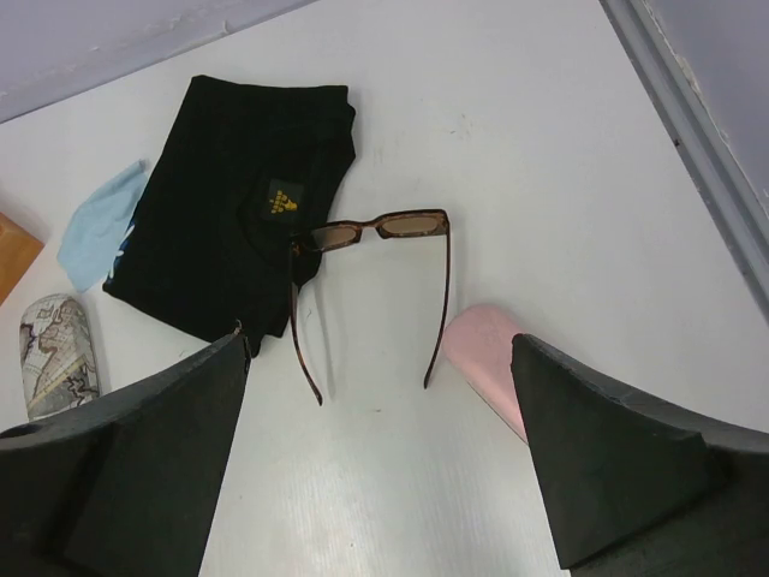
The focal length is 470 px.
Relative to my fingertips, how far to the side is the black cloth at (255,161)?
Answer:
Left by 13 cm
How far sideways must you move the gripper to be aligned with the grey map-patterned case at (60,378)?
Answer:
Left by 31 cm
my fingertips and the pink case at (478,337): how far apart?
Answer:
About 24 cm
Along the direction of approach, how far does the black cloth lie ahead of the tips?
Answer:
About 33 cm
How far ahead of the fingertips, along the gripper's axis, is the grey map-patterned case at (60,378)?
Answer:
About 14 cm
